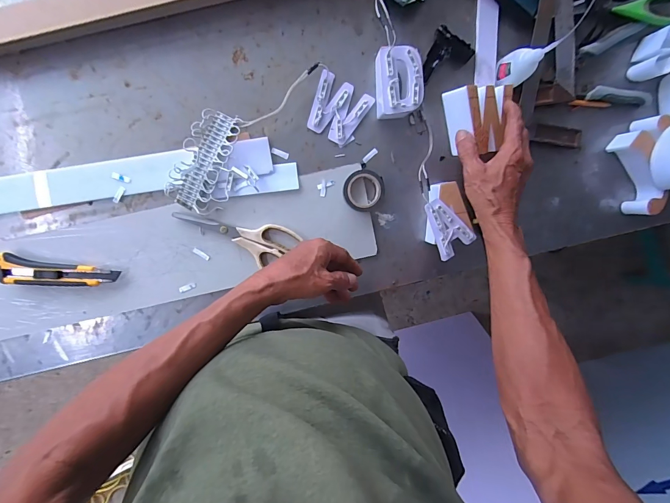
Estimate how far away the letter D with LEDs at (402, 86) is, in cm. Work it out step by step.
Edges: (398, 45), (400, 118)
Physical size: about 10.0 cm
Apparent size = sqrt((400 - 398)^2 + (118 - 45)^2) = 73 px
Focal length: about 340 px
Depth = focal length * physical size / apparent size = 340 * 10.0 / 73 = 46.6 cm
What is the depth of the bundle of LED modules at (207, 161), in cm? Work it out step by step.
Edges: (219, 111), (184, 207)
Physical size: about 14.4 cm
Apparent size = sqrt((219 - 184)^2 + (207 - 111)^2) = 102 px
Depth = focal length * physical size / apparent size = 340 * 14.4 / 102 = 48.0 cm
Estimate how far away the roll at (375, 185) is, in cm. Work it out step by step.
Edges: (363, 169), (363, 211)
Physical size: about 6.2 cm
Apparent size = 211 - 169 = 42 px
Depth = focal length * physical size / apparent size = 340 * 6.2 / 42 = 50.2 cm
